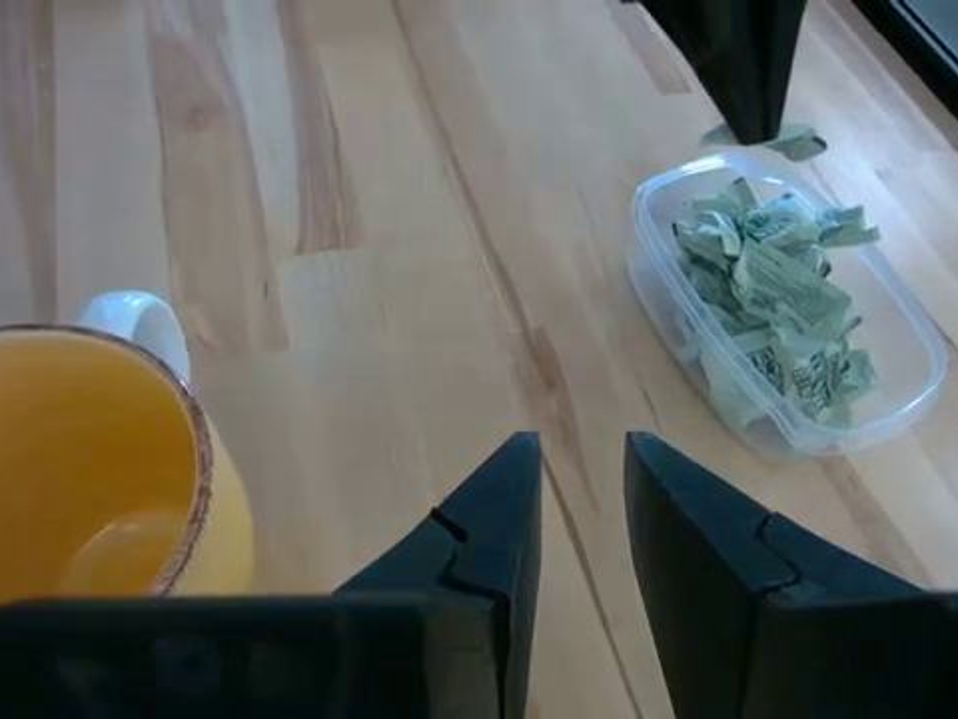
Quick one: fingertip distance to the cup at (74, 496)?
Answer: About 17.7 cm.
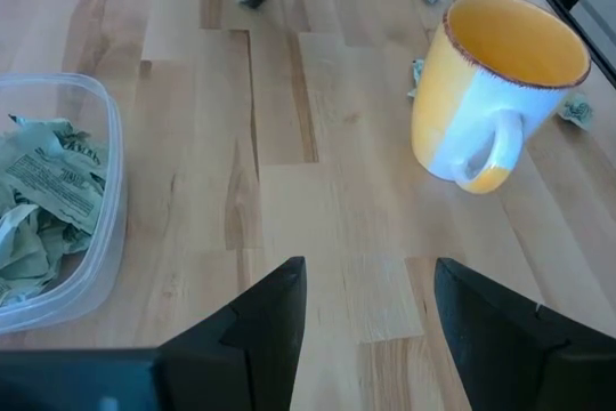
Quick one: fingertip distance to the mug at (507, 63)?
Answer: About 21.4 cm.
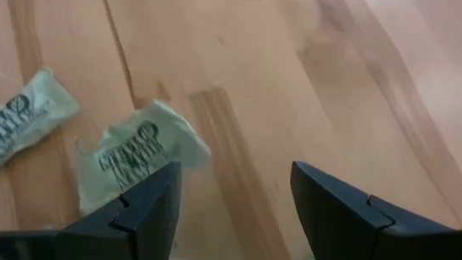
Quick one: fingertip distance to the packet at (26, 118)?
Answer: About 9.4 cm.
